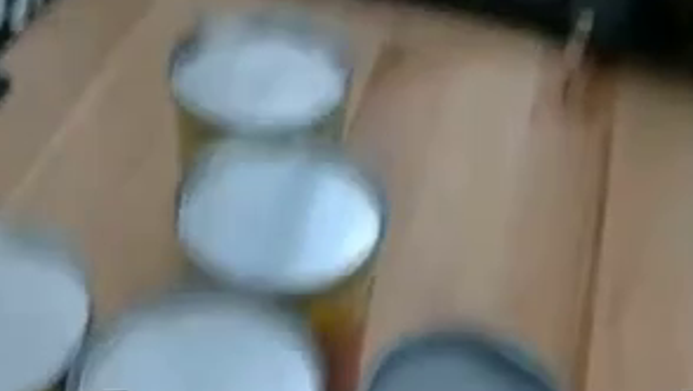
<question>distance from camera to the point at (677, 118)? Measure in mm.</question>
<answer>438 millimetres</answer>
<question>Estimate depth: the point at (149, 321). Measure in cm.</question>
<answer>21 centimetres</answer>
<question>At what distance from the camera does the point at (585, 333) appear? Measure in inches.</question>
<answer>13 inches</answer>
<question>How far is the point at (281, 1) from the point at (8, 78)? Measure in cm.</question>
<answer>17 centimetres</answer>
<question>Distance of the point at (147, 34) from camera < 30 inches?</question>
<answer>yes</answer>
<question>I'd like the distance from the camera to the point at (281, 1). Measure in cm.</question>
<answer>48 centimetres</answer>
